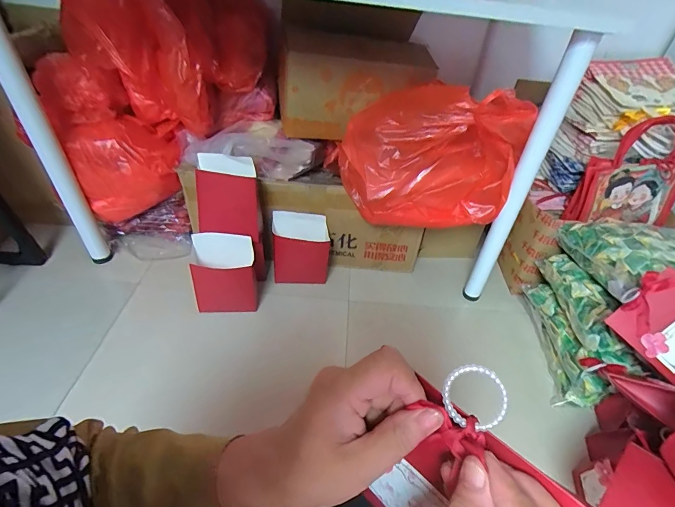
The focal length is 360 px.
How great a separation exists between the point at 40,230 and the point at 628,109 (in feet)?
6.014

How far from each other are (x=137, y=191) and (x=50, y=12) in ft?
2.104

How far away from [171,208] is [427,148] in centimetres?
77.3

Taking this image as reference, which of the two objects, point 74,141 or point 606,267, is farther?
point 74,141

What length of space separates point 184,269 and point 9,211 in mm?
565

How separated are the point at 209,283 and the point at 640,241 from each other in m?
0.999

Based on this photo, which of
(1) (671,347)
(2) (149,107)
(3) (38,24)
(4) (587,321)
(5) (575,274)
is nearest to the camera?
(1) (671,347)

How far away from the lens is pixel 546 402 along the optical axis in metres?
0.863

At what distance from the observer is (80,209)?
1121 millimetres

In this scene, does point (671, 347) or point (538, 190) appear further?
point (538, 190)

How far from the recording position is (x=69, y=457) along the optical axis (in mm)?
255

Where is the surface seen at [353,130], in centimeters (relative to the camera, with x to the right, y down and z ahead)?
(4.3, -31.4, 94.1)

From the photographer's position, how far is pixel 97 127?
3.215 feet

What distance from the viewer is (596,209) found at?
0.950 m

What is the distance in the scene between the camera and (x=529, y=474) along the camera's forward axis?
0.188 metres

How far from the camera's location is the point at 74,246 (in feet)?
4.088

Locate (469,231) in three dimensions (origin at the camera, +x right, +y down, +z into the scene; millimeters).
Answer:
(443, -75, 1200)

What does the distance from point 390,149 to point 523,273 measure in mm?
567

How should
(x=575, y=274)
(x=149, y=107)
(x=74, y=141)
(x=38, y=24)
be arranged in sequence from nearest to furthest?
(x=575, y=274) < (x=74, y=141) < (x=149, y=107) < (x=38, y=24)

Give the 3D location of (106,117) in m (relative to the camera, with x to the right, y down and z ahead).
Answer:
(-0.607, -0.358, 1.004)

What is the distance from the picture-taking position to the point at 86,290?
3.517ft

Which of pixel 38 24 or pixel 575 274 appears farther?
pixel 38 24

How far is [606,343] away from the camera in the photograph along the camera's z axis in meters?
0.728
